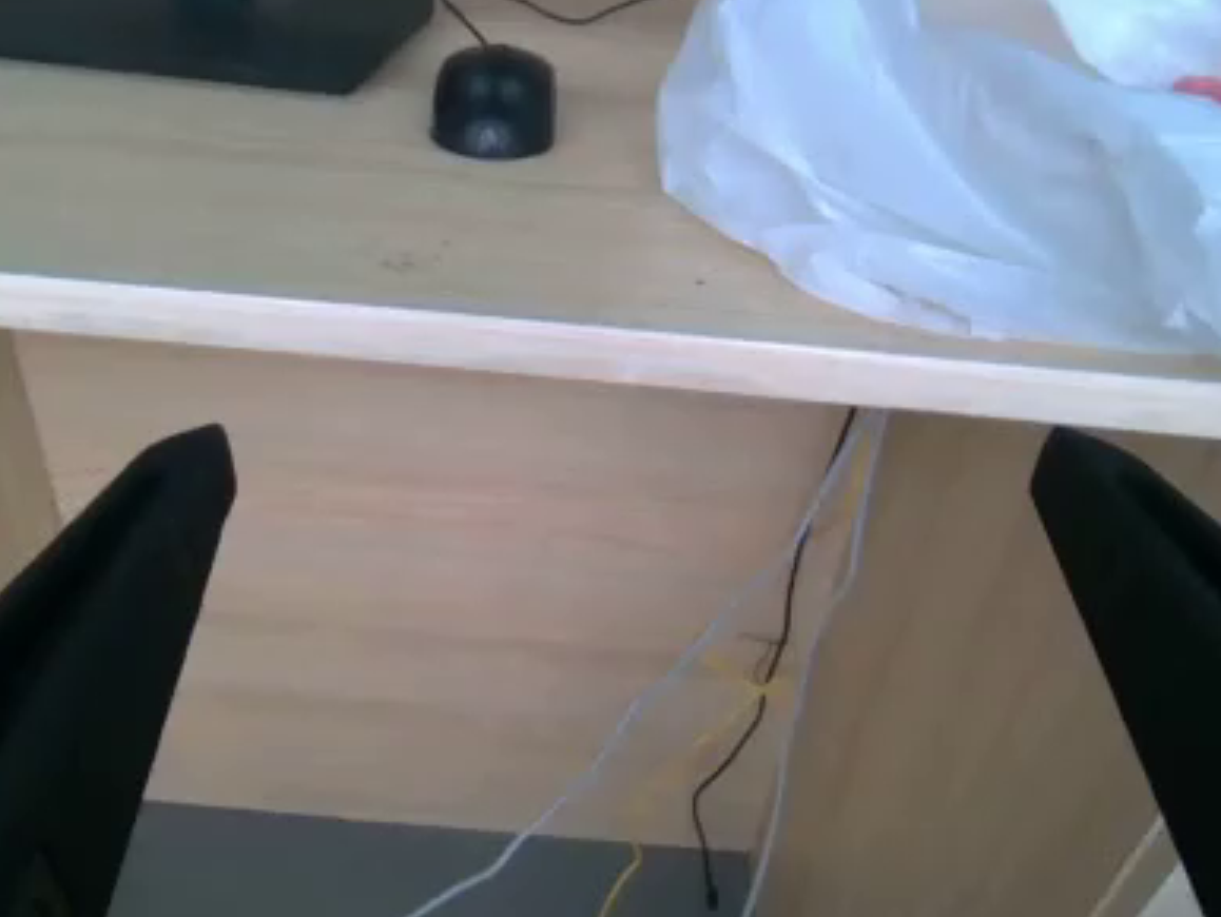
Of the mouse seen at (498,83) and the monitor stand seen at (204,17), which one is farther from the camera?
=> the monitor stand
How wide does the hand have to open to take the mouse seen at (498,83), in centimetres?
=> 4.7cm
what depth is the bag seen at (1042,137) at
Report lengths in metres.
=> 0.263m
